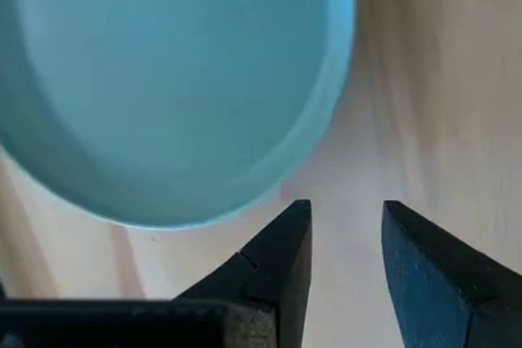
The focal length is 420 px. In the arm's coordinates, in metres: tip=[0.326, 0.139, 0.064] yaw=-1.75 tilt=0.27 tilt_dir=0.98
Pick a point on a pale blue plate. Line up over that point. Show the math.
Pale blue plate: pixel (145, 28)
Going straight down, the gripper lands at: (380, 150)
Offset right in the picture ≈ -0.105 m
Offset up in the picture ≈ 0.052 m
Picture right, in the arm's axes = (cos(yaw), sin(yaw)) = (cos(-1.75), sin(-1.75)) = (-0.178, -0.984)
Picture up, in the arm's axes = (-sin(yaw), cos(yaw)) = (0.984, -0.178)
Move = offset right · picture right + offset up · picture up = -0.105 · (-0.178, -0.984) + 0.052 · (0.984, -0.178) = (0.070, 0.094) m
New position = tip + move = (0.326, 0.139) + (0.070, 0.094) = (0.396, 0.233) m
Distance to move = √(0.070² + 0.094²) = 0.117 m
Lined up already (within 0.02 m)? 0.117 ≥ 0.02, so no
